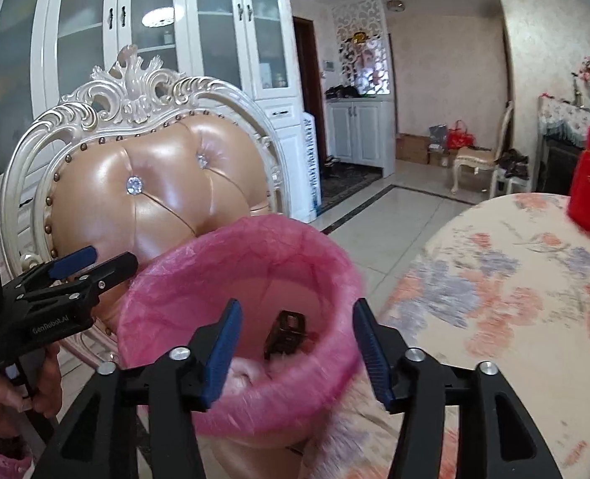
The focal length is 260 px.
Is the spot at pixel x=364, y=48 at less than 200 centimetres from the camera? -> nope
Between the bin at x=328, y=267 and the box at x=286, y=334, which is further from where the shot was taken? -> Looks like the box.
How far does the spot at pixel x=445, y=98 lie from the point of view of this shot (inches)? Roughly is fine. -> The spot at pixel x=445, y=98 sits about 114 inches away.
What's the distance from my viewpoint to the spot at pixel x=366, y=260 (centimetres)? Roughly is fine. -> I'd estimate 162 centimetres.
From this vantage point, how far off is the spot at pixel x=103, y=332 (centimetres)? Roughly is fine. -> Maybe 25 centimetres.
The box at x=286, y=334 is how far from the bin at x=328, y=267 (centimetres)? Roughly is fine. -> About 15 centimetres, straight-line.
